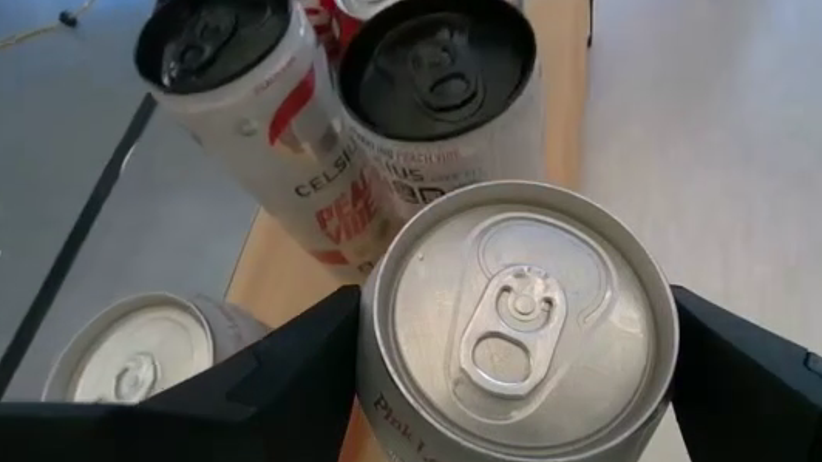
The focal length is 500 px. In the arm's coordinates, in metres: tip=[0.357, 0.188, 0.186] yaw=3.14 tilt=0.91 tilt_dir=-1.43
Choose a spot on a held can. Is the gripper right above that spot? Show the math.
Held can: at (516, 315)
Spot straight below the gripper: (486, 315)
Gap right in the image ≈ 0.007 m
Gap up in the image ≈ -0.008 m
Image right, in the arm's axes = (cos(yaw), sin(yaw)) = (cos(3.14), sin(3.14)) = (-1.000, 0.002)
Image up, in the arm's axes = (-sin(yaw), cos(yaw)) = (-0.002, -1.000)
Move = gap right × image right + gap up × image up = 0.007 × (-1.000, 0.002) + (-0.008) × (-0.002, -1.000) = (-0.007, 0.008) m
New position = tip + move = (0.357, 0.188) + (-0.007, 0.008) = (0.350, 0.196) m
Length of the move = √((-0.007)² + 0.008²) = 0.011 m
Lined up (within 0.02 m)? 0.011 < 0.02, so yes
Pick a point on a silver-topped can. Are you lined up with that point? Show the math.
Silver-topped can: at (136, 370)
Spot straight below the gripper: (486, 315)
Gap right in the image ≈ -0.106 m
Gap up in the image ≈ 0.000 m
Image right, in the arm's axes = (cos(yaw), sin(yaw)) = (cos(3.14), sin(3.14)) = (-1.000, 0.002)
Image up, in the arm's axes = (-sin(yaw), cos(yaw)) = (-0.002, -1.000)
Move = gap right × image right + gap up × image up = -0.106 × (-1.000, 0.002) + 0.000 × (-0.002, -1.000) = (0.106, 0.000) m
New position = tip + move = (0.357, 0.188) + (0.106, 0.000) = (0.463, 0.188) m
Length of the move = √(0.106² + 0.000²) = 0.106 m
Lined up (within 0.02 m)? 0.106 ≥ 0.02, so no
